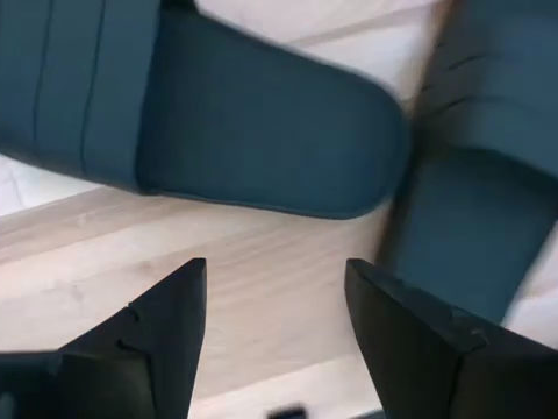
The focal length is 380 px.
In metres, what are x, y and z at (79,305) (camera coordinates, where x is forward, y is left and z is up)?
(0.208, 0.116, -0.056)

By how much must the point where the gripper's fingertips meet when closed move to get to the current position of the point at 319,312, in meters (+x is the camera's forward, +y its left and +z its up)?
(0.121, -0.023, -0.042)

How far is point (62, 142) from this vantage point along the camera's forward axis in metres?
0.149

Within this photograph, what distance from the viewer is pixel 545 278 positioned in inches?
9.90

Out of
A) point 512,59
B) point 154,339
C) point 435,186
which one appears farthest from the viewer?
point 435,186

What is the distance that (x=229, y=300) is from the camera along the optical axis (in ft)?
0.724

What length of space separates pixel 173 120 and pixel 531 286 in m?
0.242

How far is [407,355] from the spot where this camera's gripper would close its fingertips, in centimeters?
4.2

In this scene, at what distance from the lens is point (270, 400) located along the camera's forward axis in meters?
0.234

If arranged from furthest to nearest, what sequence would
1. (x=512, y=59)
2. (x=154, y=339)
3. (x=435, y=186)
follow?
(x=435, y=186) > (x=512, y=59) > (x=154, y=339)

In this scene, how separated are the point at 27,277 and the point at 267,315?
140mm

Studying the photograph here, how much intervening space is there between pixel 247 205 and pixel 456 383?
0.155m

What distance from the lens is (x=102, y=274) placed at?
8.16 inches

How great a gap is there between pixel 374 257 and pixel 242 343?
0.095m

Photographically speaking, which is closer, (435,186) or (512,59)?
(512,59)

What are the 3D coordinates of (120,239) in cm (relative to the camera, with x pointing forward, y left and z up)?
(20.6, 9.0, -1.7)

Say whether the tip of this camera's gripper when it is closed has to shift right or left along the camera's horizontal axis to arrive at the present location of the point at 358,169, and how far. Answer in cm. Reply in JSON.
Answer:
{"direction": "right", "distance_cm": 4.3}

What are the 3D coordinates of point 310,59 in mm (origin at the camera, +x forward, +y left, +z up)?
(205, -17, 80)

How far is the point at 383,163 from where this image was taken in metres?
0.217

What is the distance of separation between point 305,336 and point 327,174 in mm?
100

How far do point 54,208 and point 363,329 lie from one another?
18.0 centimetres

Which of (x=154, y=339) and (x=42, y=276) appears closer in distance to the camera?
(x=154, y=339)

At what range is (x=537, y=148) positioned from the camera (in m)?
0.185

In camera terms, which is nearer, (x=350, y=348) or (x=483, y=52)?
(x=483, y=52)

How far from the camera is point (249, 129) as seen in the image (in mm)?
202

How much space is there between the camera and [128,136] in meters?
0.152

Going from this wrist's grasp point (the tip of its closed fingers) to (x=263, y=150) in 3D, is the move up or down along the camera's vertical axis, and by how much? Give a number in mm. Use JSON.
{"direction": "up", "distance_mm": 52}
